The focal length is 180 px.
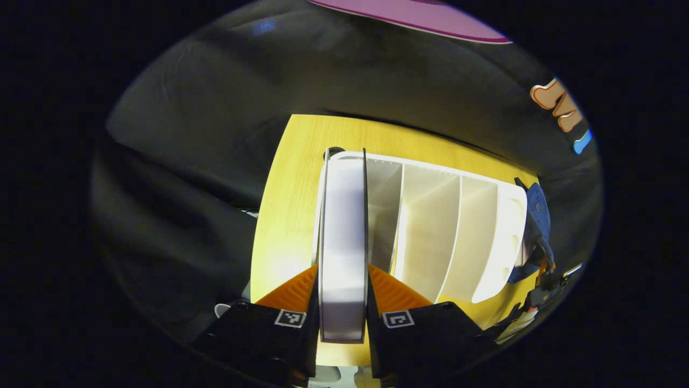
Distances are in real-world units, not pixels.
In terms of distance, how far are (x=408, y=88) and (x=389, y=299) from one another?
0.341 metres

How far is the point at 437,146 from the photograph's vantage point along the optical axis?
41.8 cm

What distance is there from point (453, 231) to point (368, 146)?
29.1 centimetres

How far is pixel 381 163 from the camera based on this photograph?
0.192 meters

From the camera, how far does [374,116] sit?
37.1 centimetres

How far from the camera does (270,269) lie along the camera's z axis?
30.0 centimetres

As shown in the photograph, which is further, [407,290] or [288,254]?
[288,254]

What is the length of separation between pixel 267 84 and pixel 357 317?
1.345ft

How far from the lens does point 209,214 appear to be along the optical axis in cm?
42.1

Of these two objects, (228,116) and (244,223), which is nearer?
(228,116)

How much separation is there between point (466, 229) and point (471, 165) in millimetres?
280

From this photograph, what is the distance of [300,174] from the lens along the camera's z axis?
1.188ft

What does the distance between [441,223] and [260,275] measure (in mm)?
358

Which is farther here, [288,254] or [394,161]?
[288,254]

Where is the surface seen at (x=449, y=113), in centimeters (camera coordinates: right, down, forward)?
(22.3, -20.5, 27.8)

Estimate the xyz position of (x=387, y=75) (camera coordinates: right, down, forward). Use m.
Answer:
(0.070, -0.231, 0.211)

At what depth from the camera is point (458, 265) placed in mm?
262

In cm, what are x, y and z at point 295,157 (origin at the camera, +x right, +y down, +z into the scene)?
(-11.4, -10.3, 37.2)

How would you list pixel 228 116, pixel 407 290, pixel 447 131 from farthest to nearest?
pixel 447 131
pixel 228 116
pixel 407 290

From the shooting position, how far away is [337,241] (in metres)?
0.110

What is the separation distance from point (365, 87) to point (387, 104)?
0.241 feet

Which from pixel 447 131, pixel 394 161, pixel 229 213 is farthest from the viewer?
pixel 229 213

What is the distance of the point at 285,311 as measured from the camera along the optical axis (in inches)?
2.66
